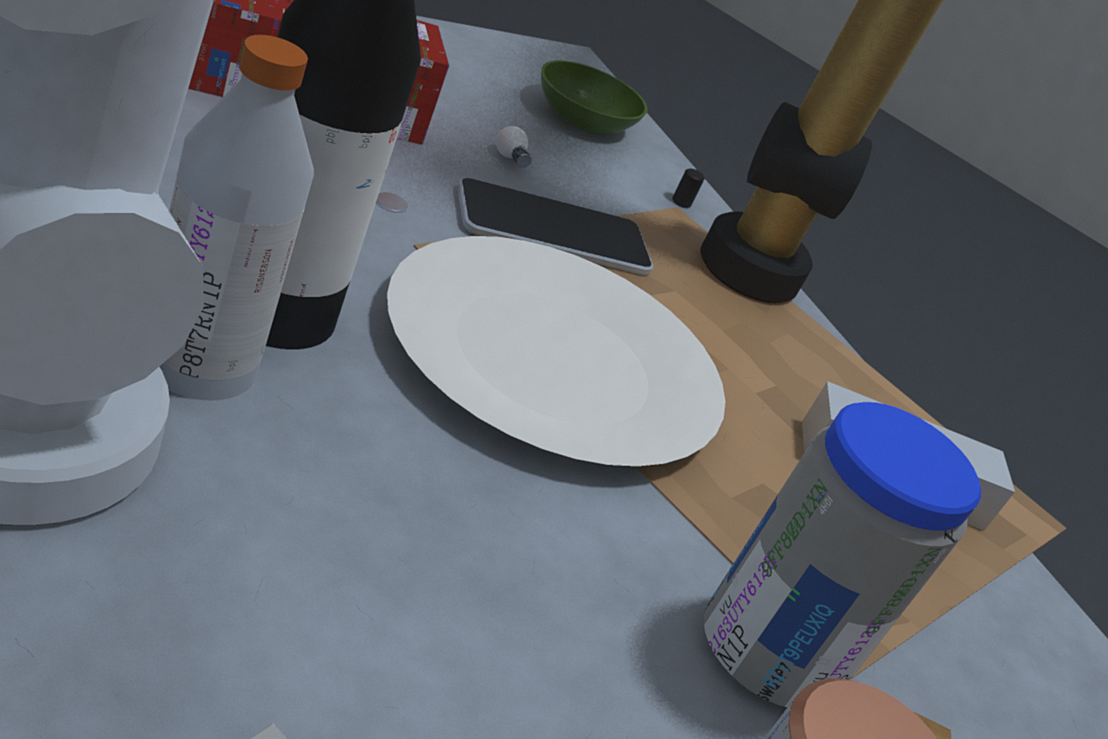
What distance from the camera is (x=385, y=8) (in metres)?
0.612

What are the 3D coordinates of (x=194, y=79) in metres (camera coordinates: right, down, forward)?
(-0.276, -0.223, 0.921)

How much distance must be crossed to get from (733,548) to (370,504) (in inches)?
8.81

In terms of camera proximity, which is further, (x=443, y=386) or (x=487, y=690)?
(x=443, y=386)

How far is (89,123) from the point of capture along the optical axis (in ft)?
1.517

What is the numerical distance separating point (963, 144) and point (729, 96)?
84.0cm

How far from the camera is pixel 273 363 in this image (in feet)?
2.313

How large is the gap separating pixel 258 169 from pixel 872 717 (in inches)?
14.74

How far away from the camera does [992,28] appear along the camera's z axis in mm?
3588

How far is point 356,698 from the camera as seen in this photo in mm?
541

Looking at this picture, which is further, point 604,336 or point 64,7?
point 604,336

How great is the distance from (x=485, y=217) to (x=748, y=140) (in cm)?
240.1

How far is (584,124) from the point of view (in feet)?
3.650

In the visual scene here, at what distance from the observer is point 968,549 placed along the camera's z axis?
0.813 metres

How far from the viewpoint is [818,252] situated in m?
2.788

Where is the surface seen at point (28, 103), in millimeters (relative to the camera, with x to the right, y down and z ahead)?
(-200, -101, 457)

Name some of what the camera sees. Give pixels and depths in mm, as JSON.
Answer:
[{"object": "plate", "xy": [556, 350], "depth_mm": 813}, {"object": "bottle", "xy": [241, 217], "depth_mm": 592}]
